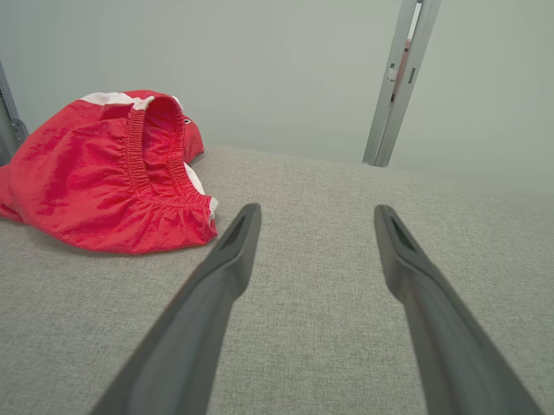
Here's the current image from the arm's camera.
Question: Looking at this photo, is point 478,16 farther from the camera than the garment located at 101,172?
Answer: Yes

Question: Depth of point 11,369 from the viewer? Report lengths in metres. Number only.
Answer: 0.19

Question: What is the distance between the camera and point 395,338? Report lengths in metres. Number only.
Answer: 0.20

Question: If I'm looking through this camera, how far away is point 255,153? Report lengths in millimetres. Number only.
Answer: 469

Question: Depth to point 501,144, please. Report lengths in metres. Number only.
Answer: 0.68

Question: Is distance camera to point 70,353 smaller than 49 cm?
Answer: Yes

